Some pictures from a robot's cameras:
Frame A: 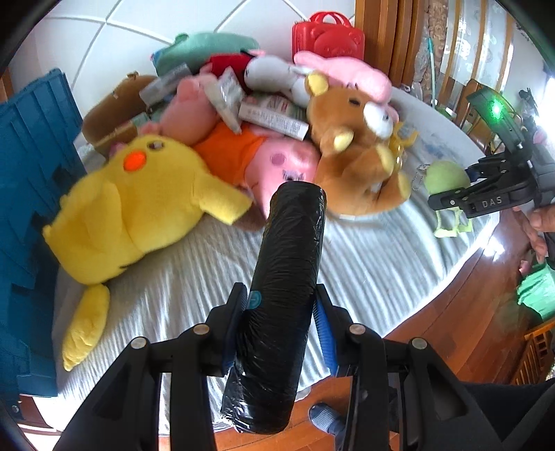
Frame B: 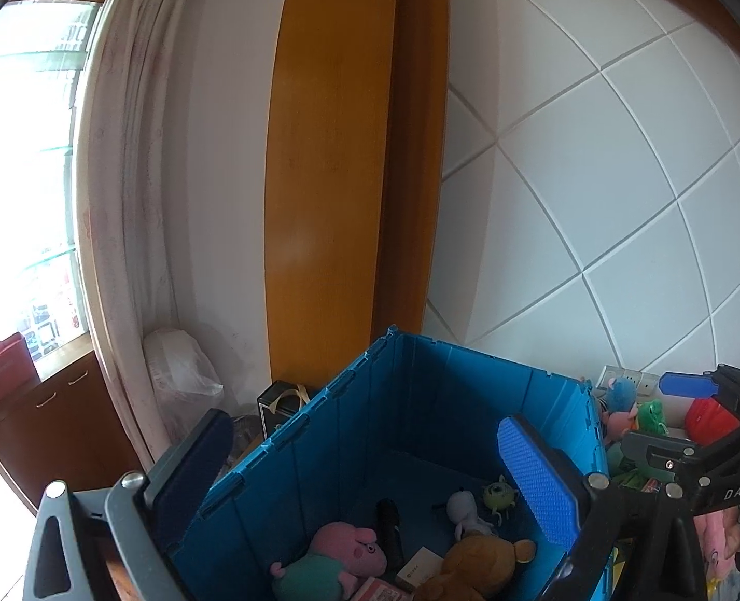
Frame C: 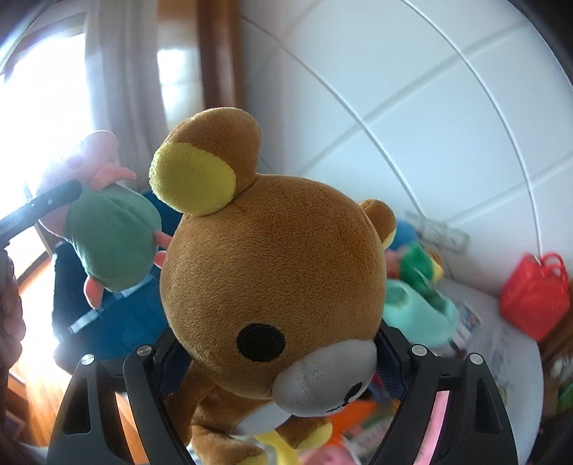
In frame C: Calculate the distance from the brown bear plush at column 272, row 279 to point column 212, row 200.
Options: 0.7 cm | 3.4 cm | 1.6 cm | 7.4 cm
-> 3.4 cm
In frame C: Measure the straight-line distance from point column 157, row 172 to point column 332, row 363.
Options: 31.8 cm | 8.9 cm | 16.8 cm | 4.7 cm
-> 8.9 cm
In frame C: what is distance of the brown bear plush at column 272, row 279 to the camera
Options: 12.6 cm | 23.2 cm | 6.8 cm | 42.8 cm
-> 6.8 cm
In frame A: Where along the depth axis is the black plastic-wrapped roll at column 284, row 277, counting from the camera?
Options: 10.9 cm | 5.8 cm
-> 10.9 cm
